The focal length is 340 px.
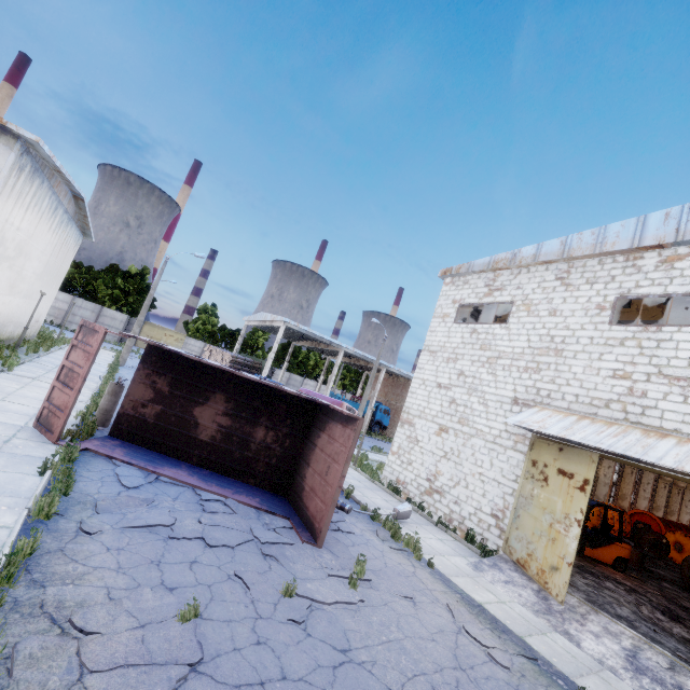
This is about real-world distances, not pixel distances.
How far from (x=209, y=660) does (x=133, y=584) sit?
1635mm

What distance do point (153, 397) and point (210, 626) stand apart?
719 centimetres

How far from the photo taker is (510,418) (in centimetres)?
1122

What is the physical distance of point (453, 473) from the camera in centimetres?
1378

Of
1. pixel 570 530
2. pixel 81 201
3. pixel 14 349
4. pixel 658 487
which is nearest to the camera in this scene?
pixel 570 530

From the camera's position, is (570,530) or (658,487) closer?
(570,530)

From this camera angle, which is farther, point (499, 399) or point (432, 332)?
point (432, 332)

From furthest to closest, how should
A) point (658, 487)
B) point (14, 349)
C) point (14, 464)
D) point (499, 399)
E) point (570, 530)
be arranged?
point (658, 487) → point (14, 349) → point (499, 399) → point (570, 530) → point (14, 464)

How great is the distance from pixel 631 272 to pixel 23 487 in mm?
16712

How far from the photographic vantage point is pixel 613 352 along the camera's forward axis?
35.4ft

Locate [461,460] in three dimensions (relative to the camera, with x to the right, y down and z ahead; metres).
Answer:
(4.64, 4.60, 13.68)

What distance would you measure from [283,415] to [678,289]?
39.9 ft

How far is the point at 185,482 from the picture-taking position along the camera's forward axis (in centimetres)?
877

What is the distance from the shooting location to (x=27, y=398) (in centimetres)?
1120

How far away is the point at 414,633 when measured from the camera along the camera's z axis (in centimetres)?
610

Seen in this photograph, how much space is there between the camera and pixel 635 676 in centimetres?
708

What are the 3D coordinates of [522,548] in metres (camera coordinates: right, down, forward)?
(5.41, 6.20, 10.53)

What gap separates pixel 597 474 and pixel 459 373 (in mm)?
22397

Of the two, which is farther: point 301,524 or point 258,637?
point 301,524

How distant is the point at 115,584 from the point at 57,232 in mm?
21572

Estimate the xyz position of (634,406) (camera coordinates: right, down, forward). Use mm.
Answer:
(8299, 1777, 9891)

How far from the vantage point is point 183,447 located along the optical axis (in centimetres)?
1016

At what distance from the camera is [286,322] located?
32438 millimetres
